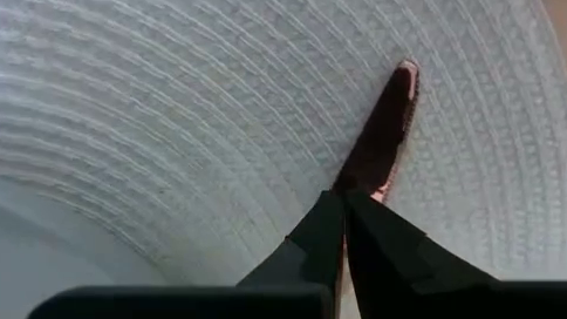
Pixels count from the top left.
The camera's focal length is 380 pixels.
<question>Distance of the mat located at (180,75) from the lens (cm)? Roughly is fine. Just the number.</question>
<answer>10</answer>
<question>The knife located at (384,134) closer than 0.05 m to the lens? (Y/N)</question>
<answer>N</answer>
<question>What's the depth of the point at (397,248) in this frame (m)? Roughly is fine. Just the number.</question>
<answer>0.07</answer>
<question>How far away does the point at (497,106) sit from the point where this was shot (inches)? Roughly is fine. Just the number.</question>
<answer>4</answer>
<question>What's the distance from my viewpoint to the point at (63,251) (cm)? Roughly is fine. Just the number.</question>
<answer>13</answer>
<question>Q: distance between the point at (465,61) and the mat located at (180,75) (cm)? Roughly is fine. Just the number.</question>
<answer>8</answer>
